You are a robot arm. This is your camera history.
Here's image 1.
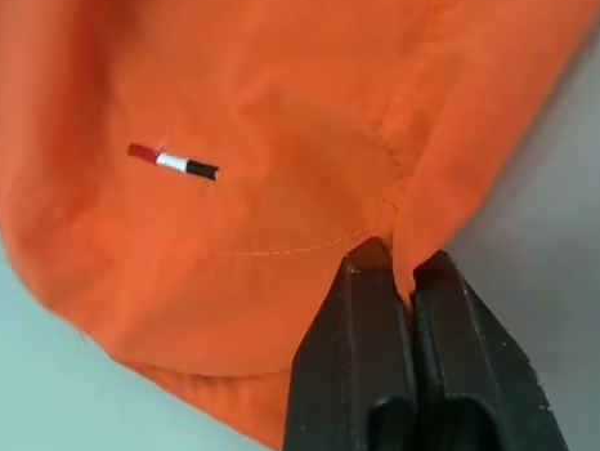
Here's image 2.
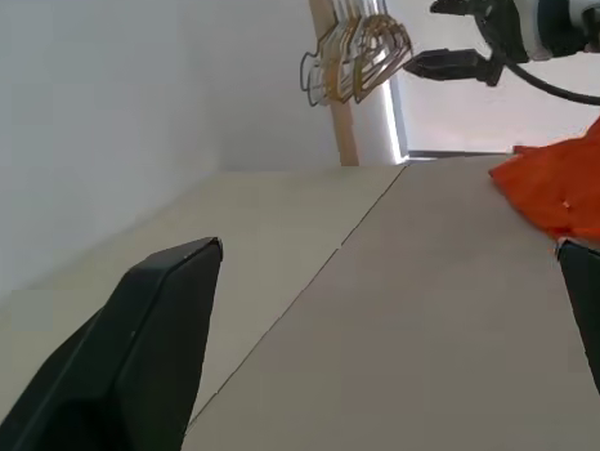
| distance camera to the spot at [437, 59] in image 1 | 3.3 inches |
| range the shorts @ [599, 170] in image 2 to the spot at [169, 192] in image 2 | 25.3 inches |
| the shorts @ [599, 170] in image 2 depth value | 21.8 inches |
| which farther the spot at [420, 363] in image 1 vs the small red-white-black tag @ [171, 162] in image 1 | the small red-white-black tag @ [171, 162] in image 1 |
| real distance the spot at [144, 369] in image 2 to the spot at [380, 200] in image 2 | 24.9 inches |
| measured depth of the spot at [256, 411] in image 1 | 4.5 inches |
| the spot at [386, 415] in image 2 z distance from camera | 12.3 inches |
